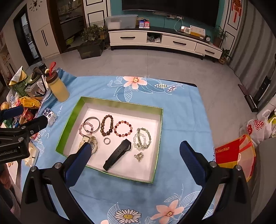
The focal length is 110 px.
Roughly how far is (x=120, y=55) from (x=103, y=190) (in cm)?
168.0

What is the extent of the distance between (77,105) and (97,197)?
30.0 cm

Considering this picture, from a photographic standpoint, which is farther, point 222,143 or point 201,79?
point 201,79

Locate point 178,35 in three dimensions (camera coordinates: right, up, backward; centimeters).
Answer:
(64.9, 118.5, -122.9)

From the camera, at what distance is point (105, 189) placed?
0.770ft

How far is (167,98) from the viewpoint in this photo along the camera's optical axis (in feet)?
1.35

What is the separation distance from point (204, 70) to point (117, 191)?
6.015ft

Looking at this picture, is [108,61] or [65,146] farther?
[108,61]

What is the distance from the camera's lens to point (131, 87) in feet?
1.48

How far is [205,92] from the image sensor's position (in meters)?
1.09

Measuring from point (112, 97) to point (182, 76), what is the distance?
45.07 inches

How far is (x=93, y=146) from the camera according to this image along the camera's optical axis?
0.29 meters

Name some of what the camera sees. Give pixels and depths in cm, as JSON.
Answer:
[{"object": "black watch", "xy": [118, 154], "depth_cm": 26.8}, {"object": "small charm", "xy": [139, 156], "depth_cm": 28.0}, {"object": "green-rimmed tray", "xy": [157, 151], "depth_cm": 23.4}]

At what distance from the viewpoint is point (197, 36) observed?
4.178 ft

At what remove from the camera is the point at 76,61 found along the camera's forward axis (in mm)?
1473

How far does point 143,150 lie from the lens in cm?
30.3

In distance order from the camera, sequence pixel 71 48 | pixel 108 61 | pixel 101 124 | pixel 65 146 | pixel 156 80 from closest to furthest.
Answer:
1. pixel 65 146
2. pixel 101 124
3. pixel 156 80
4. pixel 108 61
5. pixel 71 48

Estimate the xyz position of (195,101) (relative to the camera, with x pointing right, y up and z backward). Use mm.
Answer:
(256, 48, -409)
